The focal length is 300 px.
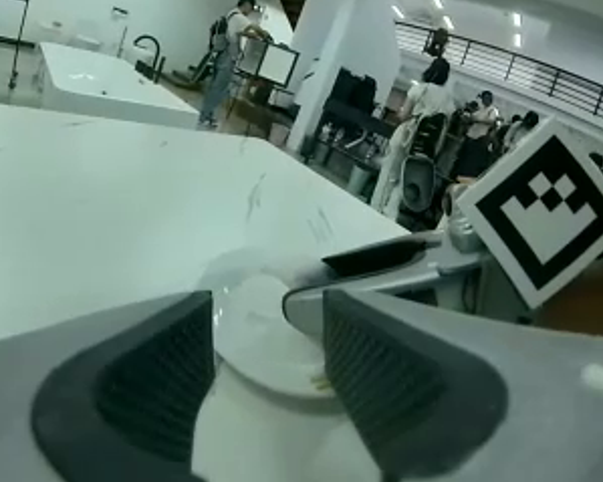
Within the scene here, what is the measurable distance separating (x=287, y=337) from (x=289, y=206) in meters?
0.258

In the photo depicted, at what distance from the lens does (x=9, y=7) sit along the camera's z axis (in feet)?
7.429

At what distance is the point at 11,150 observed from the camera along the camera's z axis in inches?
9.75

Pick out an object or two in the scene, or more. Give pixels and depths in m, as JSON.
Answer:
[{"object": "plate", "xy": [253, 355], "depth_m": 0.215}]

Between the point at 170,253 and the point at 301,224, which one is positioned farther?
the point at 301,224

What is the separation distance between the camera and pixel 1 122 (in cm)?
27.0

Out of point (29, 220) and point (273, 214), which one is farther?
point (273, 214)

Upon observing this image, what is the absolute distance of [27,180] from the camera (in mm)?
233

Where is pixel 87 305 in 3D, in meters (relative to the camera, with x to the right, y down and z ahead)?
(-0.141, 0.052, 0.185)

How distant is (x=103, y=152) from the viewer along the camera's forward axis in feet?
1.152

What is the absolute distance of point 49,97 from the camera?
3.269 ft

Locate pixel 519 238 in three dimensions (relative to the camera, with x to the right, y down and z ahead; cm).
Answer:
(10.3, 0.5, 13.5)

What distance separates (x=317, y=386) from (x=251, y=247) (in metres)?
0.164

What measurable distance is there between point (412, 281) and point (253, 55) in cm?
369.5

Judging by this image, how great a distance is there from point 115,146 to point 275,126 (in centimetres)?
373.8

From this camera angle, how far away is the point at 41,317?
0.518 ft

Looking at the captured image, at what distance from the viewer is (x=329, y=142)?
3545mm
